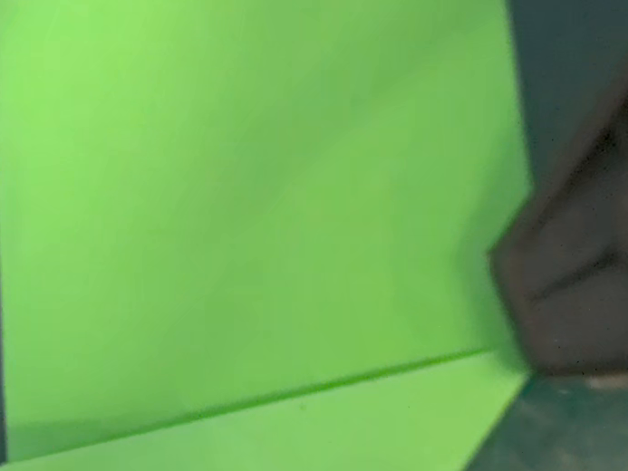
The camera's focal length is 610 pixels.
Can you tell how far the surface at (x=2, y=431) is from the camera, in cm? Approximately 11.9 centimeters
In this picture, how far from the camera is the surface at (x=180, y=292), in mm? Approximately 126 millimeters
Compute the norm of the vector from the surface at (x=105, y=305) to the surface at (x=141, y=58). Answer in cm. Approximately 5.5 centimeters
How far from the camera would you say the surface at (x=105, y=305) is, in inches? Approximately 5.0 inches
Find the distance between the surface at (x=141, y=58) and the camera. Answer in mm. Approximately 148 millimeters
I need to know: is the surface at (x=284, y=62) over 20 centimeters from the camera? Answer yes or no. No
